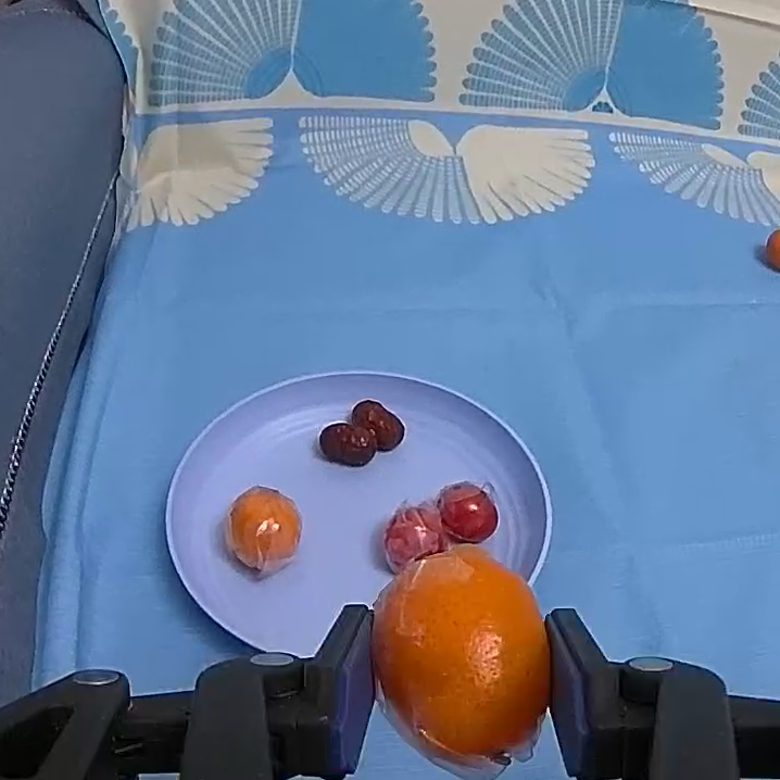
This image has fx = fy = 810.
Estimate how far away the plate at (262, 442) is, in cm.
44.3
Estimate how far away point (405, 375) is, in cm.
49.1
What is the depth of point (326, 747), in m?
0.102
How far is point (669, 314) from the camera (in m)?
0.597
